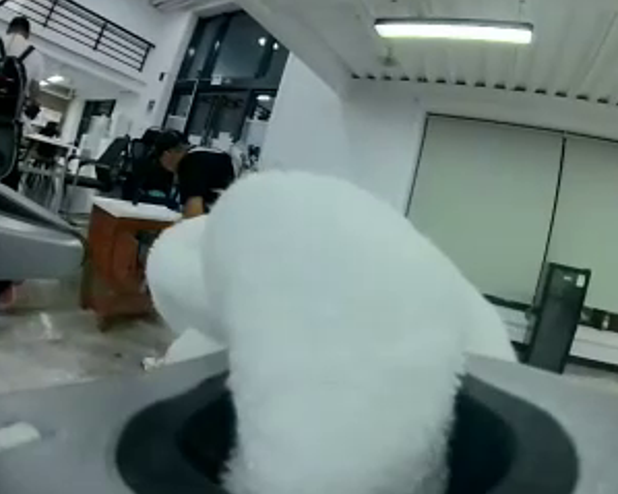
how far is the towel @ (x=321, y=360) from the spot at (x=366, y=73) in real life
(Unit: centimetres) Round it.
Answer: 438 cm
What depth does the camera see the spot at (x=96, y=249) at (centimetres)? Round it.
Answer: 191 cm
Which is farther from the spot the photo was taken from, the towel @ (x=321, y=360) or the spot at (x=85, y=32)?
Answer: the spot at (x=85, y=32)
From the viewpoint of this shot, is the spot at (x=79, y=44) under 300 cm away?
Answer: no
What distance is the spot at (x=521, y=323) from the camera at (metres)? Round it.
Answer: 3.12 m
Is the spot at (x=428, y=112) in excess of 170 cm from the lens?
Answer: yes
